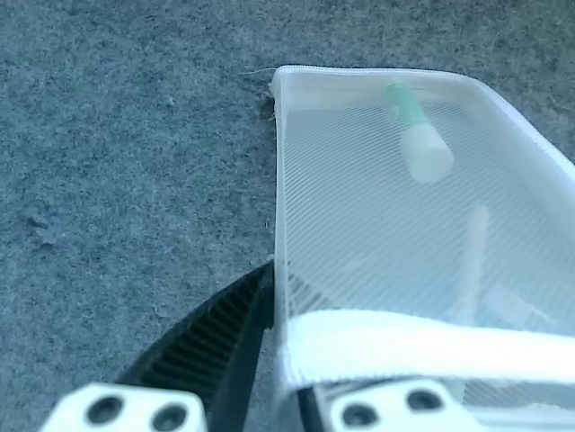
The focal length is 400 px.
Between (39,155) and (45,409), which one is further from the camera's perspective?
(39,155)

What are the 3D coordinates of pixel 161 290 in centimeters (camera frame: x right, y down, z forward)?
(-7.7, 4.6, 25.2)

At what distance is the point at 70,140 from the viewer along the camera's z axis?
26.9 centimetres

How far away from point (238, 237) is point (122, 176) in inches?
3.37

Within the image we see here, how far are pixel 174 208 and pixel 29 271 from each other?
0.100 metres

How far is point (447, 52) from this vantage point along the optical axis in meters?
0.264

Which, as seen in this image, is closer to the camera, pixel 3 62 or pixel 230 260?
pixel 230 260

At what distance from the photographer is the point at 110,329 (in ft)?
0.820

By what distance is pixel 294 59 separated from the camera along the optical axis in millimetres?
269

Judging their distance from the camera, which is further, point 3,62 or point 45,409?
point 3,62

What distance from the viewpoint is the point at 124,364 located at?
0.247 meters

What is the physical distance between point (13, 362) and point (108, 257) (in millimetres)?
85

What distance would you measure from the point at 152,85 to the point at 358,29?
0.465ft

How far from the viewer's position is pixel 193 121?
26.7 centimetres

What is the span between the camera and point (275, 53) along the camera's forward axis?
0.886 feet

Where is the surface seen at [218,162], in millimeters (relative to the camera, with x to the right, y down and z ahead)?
(-44, -34, 262)

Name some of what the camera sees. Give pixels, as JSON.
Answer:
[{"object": "translucent mesh pouch", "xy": [396, 225]}]

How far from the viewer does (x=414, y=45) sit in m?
0.266
